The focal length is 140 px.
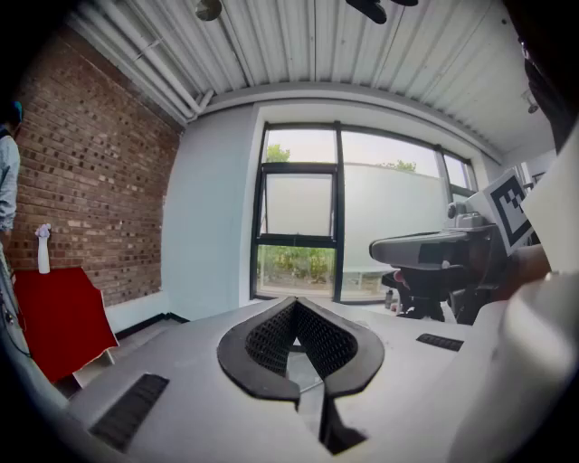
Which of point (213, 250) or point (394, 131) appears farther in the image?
point (394, 131)

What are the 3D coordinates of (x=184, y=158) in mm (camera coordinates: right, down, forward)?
(-1347, -889, 1317)

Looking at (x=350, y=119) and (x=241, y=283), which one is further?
(x=350, y=119)

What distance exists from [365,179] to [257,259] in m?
1.538

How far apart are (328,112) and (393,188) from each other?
1189 millimetres

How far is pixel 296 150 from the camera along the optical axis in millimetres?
1507

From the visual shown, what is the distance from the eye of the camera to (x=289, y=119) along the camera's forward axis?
147.3 cm

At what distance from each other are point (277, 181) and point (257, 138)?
543mm

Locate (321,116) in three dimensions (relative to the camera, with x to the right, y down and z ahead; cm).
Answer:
(34.8, -140.2, 137.5)

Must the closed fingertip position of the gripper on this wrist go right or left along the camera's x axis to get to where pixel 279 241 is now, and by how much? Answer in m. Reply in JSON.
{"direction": "left", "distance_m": 0.156}

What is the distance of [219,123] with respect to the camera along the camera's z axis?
130.5 cm

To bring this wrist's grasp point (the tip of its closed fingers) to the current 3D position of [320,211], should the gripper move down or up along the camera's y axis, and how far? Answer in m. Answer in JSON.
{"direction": "up", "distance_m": 0.270}

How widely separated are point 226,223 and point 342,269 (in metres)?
1.223

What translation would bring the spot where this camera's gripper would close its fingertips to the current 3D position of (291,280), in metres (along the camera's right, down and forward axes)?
(-0.023, 0.507, 1.358)

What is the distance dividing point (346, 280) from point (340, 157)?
1377mm

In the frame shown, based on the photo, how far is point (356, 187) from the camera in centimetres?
142.3

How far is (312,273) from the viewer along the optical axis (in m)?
1.455

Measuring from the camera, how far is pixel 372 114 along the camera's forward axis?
1.210 m

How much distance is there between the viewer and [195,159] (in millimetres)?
1293

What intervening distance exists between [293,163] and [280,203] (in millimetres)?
483

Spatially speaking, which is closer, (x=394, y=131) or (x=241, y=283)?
(x=241, y=283)

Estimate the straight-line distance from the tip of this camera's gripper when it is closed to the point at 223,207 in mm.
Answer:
1314

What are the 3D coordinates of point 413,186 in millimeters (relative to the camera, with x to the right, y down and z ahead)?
(1531, -556, 1364)

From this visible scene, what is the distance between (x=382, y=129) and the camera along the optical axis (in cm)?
141.1

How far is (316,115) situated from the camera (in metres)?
1.367
